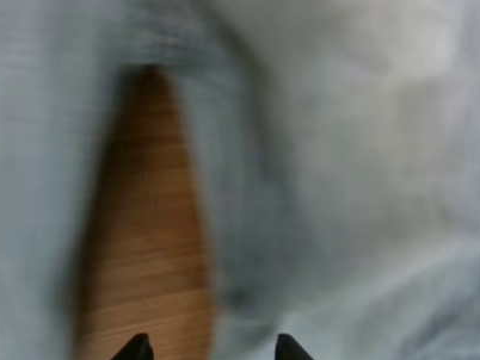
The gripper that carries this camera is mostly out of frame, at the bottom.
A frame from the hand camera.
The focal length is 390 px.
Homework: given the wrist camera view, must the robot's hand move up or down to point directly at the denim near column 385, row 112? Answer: Up.
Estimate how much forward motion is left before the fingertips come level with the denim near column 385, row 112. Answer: 5.0 inches.
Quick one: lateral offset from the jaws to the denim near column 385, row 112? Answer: 3.4 inches to the right.
